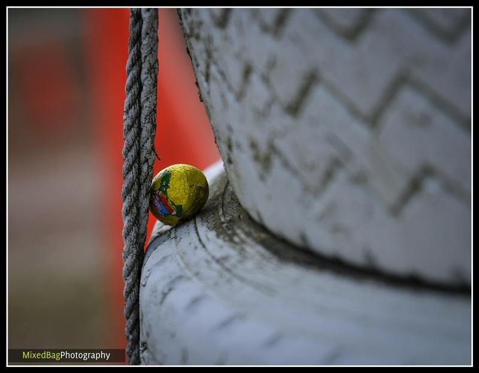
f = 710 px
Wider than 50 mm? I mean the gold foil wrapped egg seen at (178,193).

no

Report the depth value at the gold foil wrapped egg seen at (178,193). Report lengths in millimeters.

371

